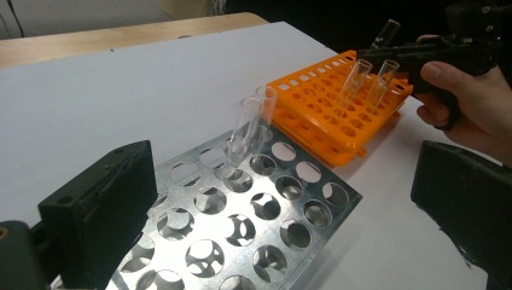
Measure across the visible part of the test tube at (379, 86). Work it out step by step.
Actual size ≈ 6.4 cm
Opposite edges: (367, 110), (393, 61)
Size in the image = sqrt((393 - 367)^2 + (110 - 61)^2) = 55 px
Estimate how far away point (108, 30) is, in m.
0.434
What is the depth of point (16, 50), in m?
0.343
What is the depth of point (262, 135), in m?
0.196
